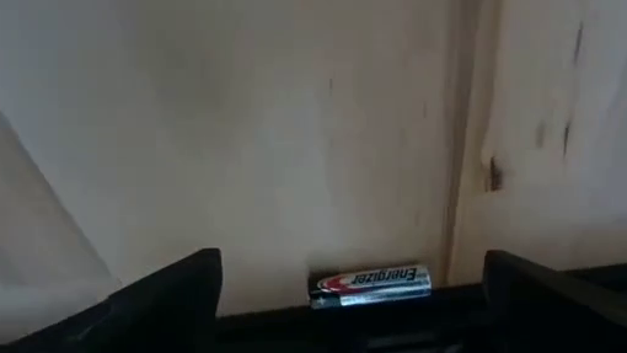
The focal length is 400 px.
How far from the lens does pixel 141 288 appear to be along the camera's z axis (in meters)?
0.076

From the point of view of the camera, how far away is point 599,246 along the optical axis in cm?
16.1

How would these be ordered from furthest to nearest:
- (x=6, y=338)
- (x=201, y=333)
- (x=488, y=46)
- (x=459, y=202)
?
1. (x=6, y=338)
2. (x=459, y=202)
3. (x=488, y=46)
4. (x=201, y=333)

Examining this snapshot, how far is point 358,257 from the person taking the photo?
15.9 cm

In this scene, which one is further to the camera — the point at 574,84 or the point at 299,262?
the point at 299,262

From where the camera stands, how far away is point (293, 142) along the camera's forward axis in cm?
12.7

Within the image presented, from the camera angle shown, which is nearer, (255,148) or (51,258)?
(255,148)

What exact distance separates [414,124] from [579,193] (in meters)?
0.072

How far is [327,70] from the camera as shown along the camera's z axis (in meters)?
0.114

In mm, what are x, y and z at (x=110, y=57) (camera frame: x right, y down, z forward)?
(-55, -32, 109)

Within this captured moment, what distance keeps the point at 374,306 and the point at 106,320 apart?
0.403ft

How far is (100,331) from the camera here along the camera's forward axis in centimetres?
5.9

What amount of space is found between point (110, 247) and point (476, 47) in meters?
0.144

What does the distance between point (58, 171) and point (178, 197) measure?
0.039 m

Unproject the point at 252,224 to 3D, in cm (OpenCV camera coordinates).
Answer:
(-2.2, 1.8, 14.7)

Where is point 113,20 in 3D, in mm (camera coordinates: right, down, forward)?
(-51, -40, 104)

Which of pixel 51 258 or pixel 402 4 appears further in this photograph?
pixel 51 258

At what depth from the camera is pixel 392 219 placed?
148 mm

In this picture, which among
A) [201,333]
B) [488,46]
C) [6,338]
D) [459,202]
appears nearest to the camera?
[201,333]

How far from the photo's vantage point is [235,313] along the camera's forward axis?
0.177 meters

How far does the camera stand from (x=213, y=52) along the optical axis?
11.0cm

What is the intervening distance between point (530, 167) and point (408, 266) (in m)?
0.060

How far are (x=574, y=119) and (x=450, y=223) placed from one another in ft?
0.175
